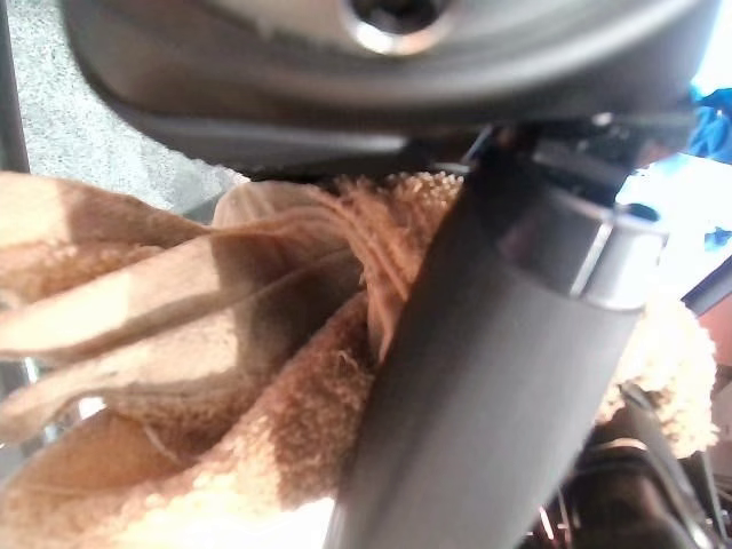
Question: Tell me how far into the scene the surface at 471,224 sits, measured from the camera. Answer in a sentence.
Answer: Looking through the camera, the surface at 471,224 is about 6.2 centimeters away.

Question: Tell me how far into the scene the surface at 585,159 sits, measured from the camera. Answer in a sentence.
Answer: Looking through the camera, the surface at 585,159 is about 5.7 centimeters away.

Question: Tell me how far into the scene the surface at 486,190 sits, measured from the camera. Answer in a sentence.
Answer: Looking through the camera, the surface at 486,190 is about 6.2 centimeters away.

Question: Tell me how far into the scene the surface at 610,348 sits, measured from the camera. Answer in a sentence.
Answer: Looking through the camera, the surface at 610,348 is about 6.2 centimeters away.

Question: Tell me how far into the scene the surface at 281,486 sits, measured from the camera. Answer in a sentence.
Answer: Looking through the camera, the surface at 281,486 is about 7.6 centimeters away.

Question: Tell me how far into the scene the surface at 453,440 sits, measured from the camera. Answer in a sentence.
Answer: Looking through the camera, the surface at 453,440 is about 6.6 centimeters away.

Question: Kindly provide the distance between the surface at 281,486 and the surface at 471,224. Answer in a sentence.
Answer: The estimated distance from the surface at 471,224 to the surface at 281,486 is 6.9 centimeters.

